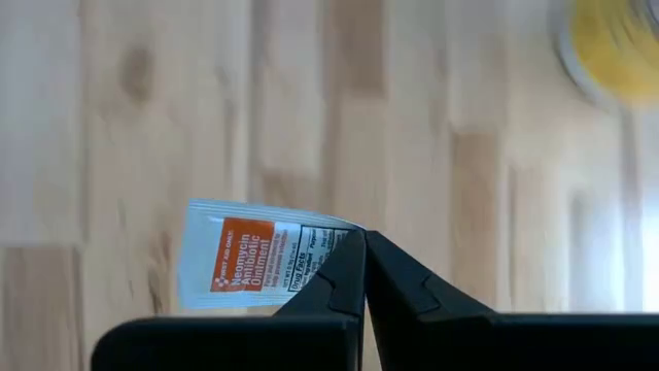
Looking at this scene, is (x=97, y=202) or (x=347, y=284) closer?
(x=347, y=284)

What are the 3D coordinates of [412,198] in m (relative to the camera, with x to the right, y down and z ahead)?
(0.050, 0.008, 0.219)

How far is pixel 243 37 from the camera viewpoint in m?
0.204

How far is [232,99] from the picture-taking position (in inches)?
7.98

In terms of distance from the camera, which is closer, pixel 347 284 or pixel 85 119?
pixel 347 284

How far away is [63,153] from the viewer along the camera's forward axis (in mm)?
189

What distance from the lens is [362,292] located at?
6.8 centimetres

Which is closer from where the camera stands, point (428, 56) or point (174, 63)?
point (174, 63)

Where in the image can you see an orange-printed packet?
(258,259)

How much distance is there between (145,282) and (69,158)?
0.275 feet

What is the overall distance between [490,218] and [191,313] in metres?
0.202

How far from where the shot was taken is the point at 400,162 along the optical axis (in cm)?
21.8

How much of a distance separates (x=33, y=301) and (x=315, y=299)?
0.693 feet

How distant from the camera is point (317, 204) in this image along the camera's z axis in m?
0.210

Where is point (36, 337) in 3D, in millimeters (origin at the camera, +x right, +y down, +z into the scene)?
(-169, 85, 186)

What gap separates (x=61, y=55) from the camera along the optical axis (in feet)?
0.620

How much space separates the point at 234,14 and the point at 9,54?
0.126 meters

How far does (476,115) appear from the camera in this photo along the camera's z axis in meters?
0.226
